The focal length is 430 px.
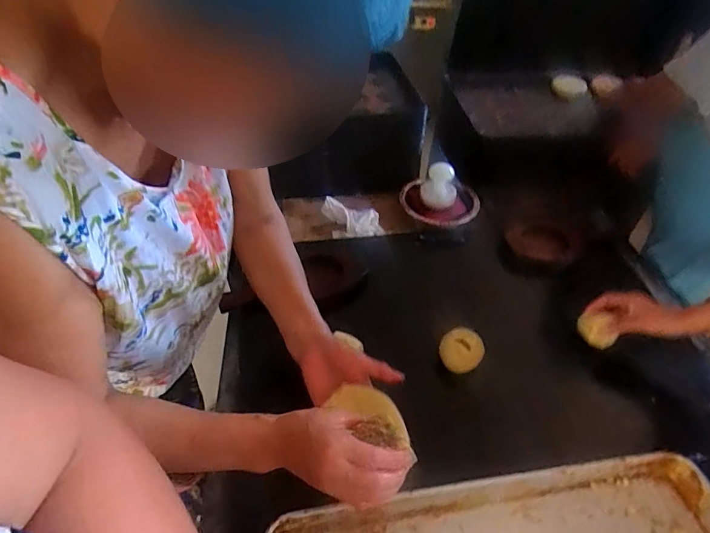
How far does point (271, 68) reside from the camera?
36.8 centimetres

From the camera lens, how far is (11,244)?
12.16 inches

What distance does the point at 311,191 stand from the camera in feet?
3.999

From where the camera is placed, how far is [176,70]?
1.234ft

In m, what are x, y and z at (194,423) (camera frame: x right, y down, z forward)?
(-0.162, 0.159, 0.439)

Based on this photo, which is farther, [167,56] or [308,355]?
[308,355]

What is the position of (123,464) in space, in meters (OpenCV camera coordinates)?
(-0.157, 0.135, 0.296)

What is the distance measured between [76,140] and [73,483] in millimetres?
251

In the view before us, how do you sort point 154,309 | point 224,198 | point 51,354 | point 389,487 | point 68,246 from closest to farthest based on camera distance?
point 68,246
point 51,354
point 389,487
point 154,309
point 224,198

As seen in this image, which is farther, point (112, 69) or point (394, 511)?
point (394, 511)

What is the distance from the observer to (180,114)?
1.425 feet

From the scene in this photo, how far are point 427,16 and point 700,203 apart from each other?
208.9cm

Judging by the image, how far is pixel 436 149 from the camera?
125.8 centimetres

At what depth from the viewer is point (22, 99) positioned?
0.304 meters

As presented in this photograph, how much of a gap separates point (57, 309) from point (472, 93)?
1.261m

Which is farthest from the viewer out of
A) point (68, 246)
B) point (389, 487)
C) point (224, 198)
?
point (224, 198)

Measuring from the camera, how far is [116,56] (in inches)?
14.53

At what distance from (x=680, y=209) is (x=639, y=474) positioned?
0.597 metres

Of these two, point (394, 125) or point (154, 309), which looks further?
point (394, 125)

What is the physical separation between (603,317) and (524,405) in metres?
0.441

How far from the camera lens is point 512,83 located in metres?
1.380

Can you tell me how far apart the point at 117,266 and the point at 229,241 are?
0.222m

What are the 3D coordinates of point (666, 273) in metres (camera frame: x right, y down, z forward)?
(0.689, 0.015, 0.962)
